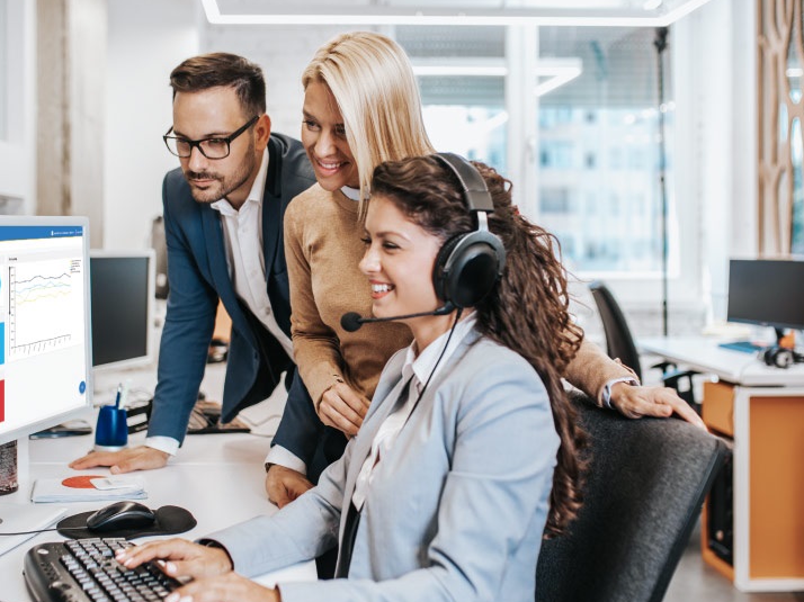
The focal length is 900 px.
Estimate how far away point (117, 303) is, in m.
2.533
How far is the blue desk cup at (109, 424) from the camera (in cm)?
183.2
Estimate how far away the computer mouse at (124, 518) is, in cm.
126.5
